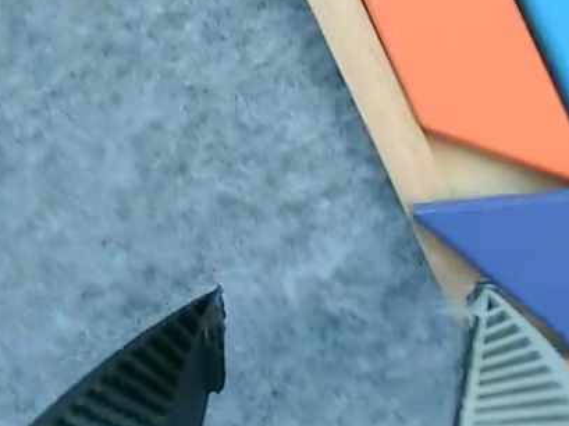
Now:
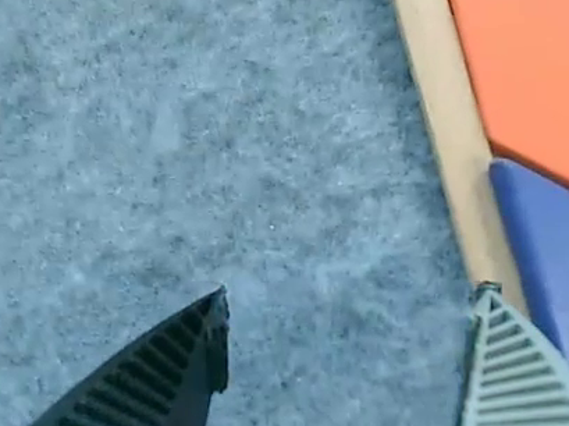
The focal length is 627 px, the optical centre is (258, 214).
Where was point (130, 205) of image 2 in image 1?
[100, 243]
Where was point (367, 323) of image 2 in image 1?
[342, 321]
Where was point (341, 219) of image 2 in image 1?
[300, 225]
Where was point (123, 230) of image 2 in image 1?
[98, 268]
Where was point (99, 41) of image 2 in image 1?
[44, 88]
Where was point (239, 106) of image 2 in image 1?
[186, 130]
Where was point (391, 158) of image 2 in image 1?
[337, 158]
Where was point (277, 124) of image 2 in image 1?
[225, 142]
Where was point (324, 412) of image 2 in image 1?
[315, 413]
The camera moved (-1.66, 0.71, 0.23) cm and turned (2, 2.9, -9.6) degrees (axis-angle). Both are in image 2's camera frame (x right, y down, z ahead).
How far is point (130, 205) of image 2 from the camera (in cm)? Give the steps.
Same point in image 1: (100, 243)
Lens distortion: small
Without the rotation = (100, 243) rotated by (-2, -2.9, 9.6) degrees = (61, 236)
Disparity in x = 61 - 130 = -69 px
Pixels from centre = 61 - 258 = -197 px
Depth = (focal length × move right - pixels from centre × move ahead) / disparity = (627 × (-1.66) - (-197) × 0.23) / (-69) = (-1040.82 - (-45.31)) / (-69) = -995.51 / (-69) = 14.4 cm
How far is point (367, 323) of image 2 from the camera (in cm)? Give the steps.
Same point in image 1: (342, 321)
Lens distortion: small
Without the rotation = (342, 321) rotated by (-2, -2.9, 9.6) degrees = (290, 353)
Disparity in x = 290 - 367 = -77 px
Pixels from centre = 290 - 258 = 32 px
Depth = (focal length × move right - pixels from centre × move ahead) / disparity = (627 × (-1.66) - 32 × 0.23) / (-77) = (-1040.82 - 7.36) / (-77) = -1048.18 / (-77) = 13.6 cm
